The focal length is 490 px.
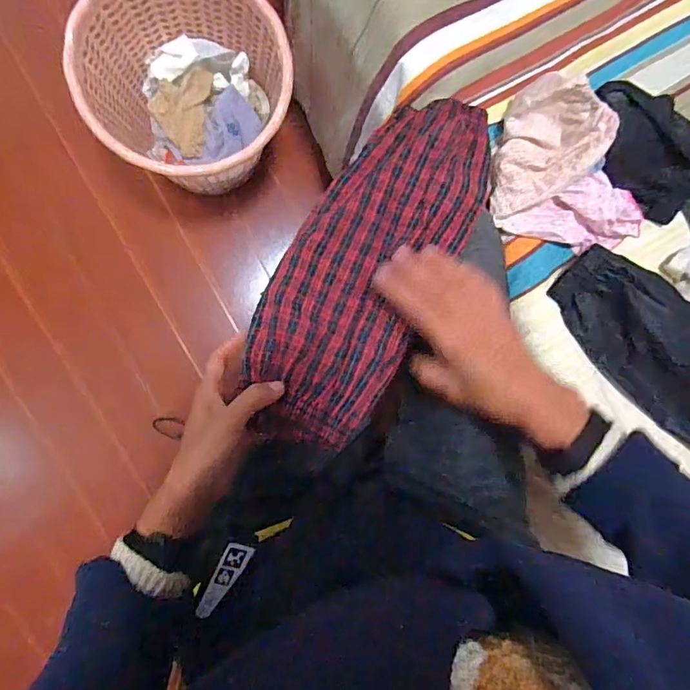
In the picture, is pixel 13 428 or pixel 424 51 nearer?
pixel 424 51

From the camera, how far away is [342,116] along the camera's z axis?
0.66 m

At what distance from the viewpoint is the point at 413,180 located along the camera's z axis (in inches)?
18.06

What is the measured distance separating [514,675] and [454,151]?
420mm

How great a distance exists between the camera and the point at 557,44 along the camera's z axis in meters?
0.56

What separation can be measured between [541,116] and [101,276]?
760 millimetres

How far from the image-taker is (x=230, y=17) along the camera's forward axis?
68.4cm

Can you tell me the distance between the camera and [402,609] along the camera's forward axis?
0.42m

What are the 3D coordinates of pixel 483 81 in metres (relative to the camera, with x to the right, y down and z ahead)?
(0.157, -0.299, 0.550)

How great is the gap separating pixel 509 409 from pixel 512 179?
25.0 centimetres

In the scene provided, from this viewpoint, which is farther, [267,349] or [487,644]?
[267,349]

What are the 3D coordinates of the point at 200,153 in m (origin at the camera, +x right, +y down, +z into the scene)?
(-0.220, -0.291, 0.739)

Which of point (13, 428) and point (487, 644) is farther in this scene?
point (13, 428)

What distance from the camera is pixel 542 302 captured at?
53.7cm

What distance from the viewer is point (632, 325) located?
20.86 inches

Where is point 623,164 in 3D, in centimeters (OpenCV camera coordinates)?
(29.7, -19.2, 51.6)

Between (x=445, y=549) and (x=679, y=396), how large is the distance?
0.33 m

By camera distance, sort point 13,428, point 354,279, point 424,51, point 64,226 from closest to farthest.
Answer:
1. point 354,279
2. point 424,51
3. point 64,226
4. point 13,428

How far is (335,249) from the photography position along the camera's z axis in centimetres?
44.5

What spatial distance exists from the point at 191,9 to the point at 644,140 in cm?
61.2

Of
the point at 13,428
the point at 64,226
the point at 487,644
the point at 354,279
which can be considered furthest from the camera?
the point at 13,428

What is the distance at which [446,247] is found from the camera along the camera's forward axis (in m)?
0.46

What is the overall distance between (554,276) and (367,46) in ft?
1.08
